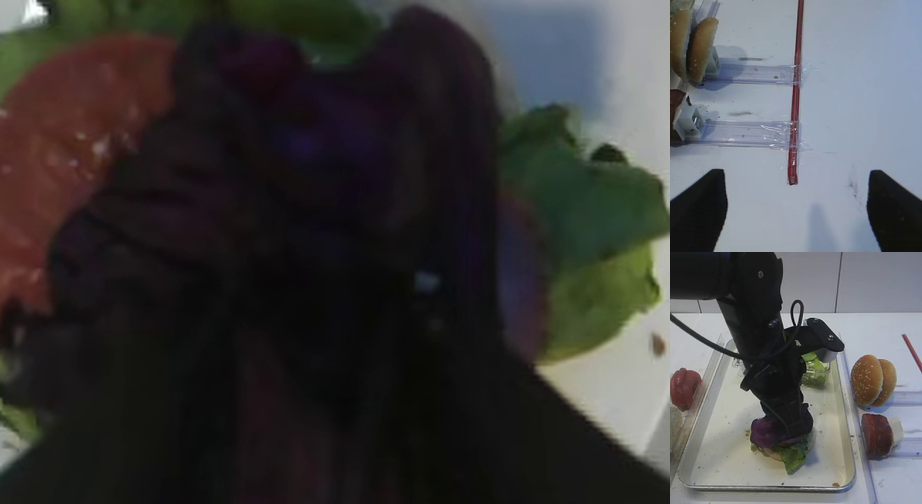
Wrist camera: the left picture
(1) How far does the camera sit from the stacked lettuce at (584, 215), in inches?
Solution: 5.8in
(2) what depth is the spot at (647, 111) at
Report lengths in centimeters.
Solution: 18.2cm
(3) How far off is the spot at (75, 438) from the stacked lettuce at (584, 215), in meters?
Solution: 0.087m
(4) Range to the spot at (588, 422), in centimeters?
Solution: 8.9cm
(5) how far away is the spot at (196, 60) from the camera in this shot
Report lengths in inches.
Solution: 5.3in
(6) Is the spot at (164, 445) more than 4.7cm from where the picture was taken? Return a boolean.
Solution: true
